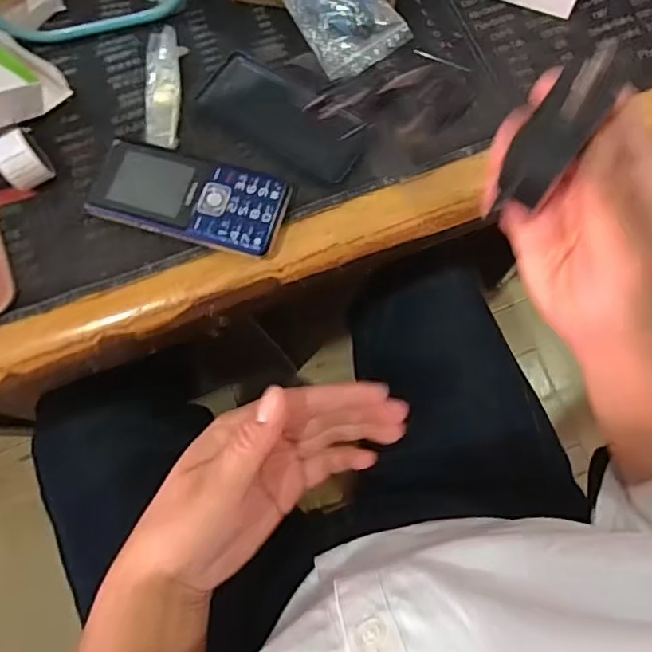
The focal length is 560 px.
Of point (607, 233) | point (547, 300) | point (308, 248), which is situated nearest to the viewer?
point (607, 233)

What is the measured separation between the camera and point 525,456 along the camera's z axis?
531mm

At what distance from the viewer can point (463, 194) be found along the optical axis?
37.9 centimetres

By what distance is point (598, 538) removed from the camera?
0.835ft

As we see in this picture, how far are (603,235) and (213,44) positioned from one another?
33.1 centimetres

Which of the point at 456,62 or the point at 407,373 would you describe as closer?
the point at 456,62

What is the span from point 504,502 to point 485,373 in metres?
0.117

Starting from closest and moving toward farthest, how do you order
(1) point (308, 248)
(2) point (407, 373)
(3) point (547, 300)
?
(3) point (547, 300)
(1) point (308, 248)
(2) point (407, 373)

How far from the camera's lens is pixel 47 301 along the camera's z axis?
390 mm

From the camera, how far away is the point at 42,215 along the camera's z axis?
1.327 feet

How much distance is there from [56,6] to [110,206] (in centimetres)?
20.0

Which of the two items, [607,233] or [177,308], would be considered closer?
[607,233]

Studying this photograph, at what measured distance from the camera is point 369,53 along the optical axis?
0.402m

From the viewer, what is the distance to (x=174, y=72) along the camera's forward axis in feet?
1.361

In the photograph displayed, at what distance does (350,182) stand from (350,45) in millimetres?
109

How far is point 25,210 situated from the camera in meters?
0.408

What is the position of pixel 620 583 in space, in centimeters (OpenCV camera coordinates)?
(12.1, 10.4, 23.2)

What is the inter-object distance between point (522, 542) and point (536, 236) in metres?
0.145

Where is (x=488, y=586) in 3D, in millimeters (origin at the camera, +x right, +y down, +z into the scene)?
(70, 108, 246)

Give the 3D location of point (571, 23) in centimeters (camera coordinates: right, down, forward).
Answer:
(19.6, -24.2, 40.5)

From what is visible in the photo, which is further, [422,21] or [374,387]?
[422,21]

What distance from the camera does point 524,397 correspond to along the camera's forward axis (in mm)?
563

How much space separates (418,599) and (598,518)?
0.165 meters
